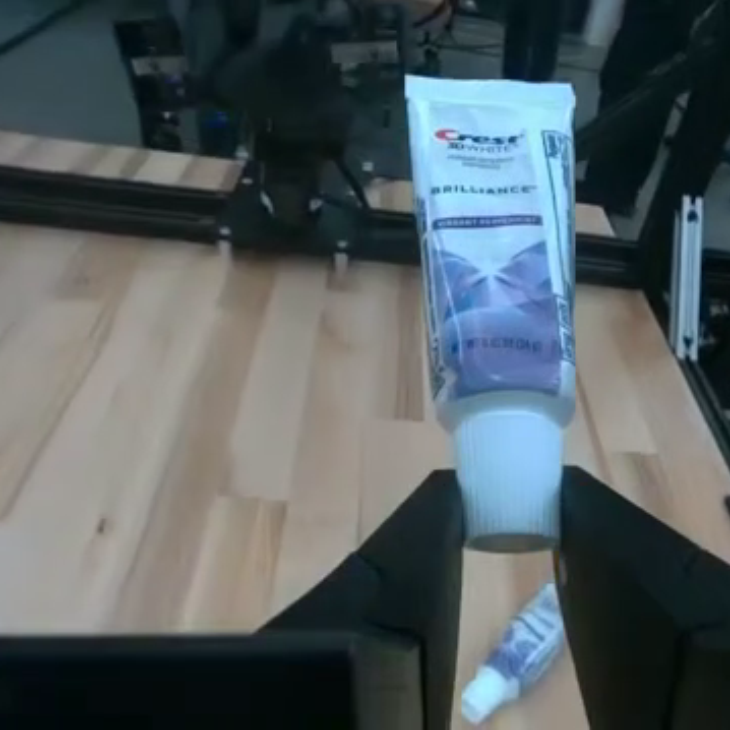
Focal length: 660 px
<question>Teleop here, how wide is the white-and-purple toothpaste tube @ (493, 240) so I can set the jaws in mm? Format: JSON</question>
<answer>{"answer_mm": 25}</answer>
